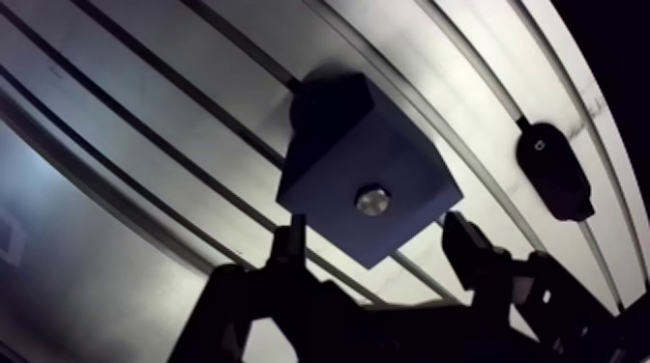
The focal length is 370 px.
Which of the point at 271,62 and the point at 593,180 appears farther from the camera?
the point at 593,180

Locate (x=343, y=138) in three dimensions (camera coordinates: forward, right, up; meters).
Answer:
(0.180, 0.016, 0.023)

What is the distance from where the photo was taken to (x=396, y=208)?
19.9cm

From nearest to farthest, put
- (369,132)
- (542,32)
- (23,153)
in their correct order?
(369,132), (542,32), (23,153)

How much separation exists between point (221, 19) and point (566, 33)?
0.24 m

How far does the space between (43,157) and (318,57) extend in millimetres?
245

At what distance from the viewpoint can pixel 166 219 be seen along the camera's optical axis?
0.30 m

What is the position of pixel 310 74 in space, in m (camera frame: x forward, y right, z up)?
(0.233, 0.000, 0.072)

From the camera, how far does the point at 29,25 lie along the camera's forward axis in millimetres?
212

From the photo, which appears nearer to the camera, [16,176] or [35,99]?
[35,99]

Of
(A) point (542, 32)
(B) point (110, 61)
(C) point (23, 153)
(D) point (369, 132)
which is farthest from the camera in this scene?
(C) point (23, 153)

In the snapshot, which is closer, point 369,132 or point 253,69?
point 369,132

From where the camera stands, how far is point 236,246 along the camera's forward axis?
310 mm

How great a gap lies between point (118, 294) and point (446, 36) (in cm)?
38.2

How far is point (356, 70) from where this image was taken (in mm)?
231

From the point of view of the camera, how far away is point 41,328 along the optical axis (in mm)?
401

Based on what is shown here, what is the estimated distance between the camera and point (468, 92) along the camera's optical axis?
0.23 m

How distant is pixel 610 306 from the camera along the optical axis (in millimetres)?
349

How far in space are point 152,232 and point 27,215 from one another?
14.9 cm

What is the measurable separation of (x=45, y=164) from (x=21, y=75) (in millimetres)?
81

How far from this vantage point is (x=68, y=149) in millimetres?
268

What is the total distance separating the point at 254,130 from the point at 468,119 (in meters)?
0.15

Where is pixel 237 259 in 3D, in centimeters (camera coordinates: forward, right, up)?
(32.2, -6.6, -6.6)
